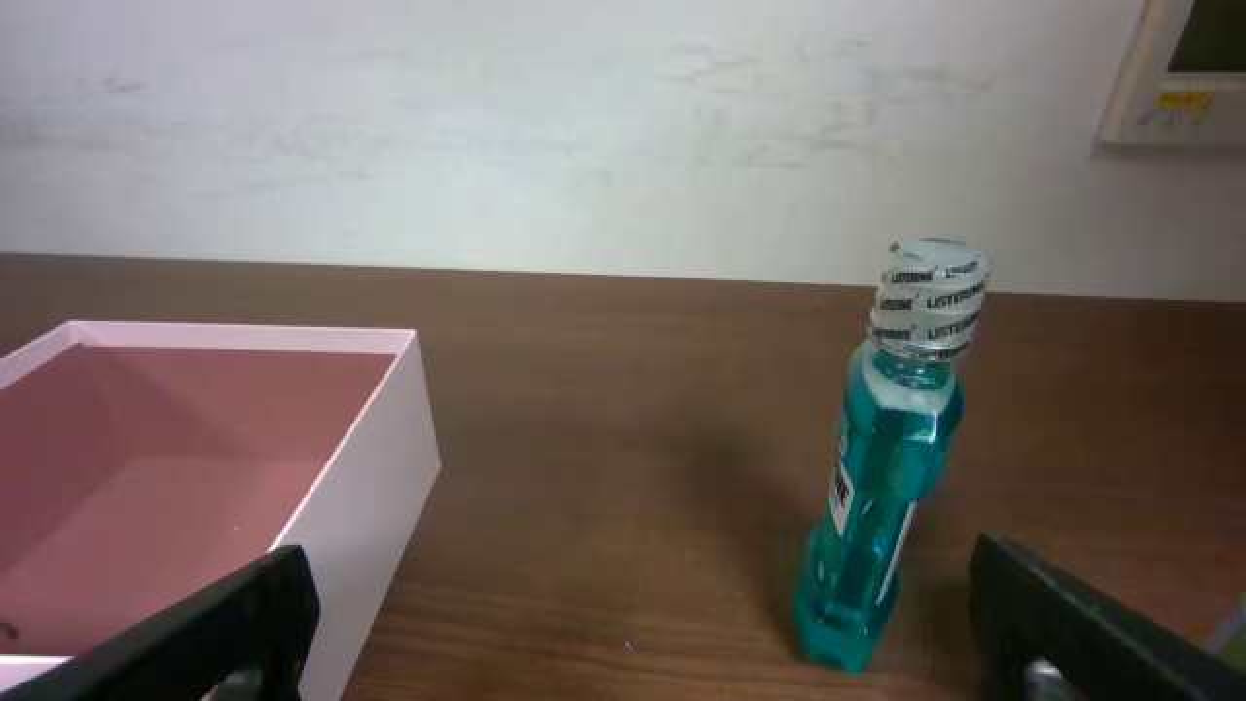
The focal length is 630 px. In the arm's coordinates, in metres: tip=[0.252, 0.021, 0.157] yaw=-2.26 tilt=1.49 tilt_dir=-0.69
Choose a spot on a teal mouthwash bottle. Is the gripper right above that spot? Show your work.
Teal mouthwash bottle: pixel (902, 390)
Where the gripper would land: below the picture
Error right in the picture ≈ 0.090 m
Error up in the picture ≈ 0.106 m
Picture right, in the arm's axes = (cos(yaw), sin(yaw)) = (cos(-2.26), sin(-2.26)) = (-0.636, -0.772)
Picture up, in the arm's axes = (-sin(yaw), cos(yaw)) = (0.772, -0.636)
Move = error right × picture right + error up × picture up = 0.090 × (-0.636, -0.772) + 0.106 × (0.772, -0.636) = (0.025, -0.137) m
Target = tip + move = (0.252, 0.021) + (0.025, -0.137) = (0.277, -0.116) m
Length of the move = √(0.025² + (-0.137)²) = 0.139 m
Lined up (within 0.02 m)? 0.139 ≥ 0.02, so no
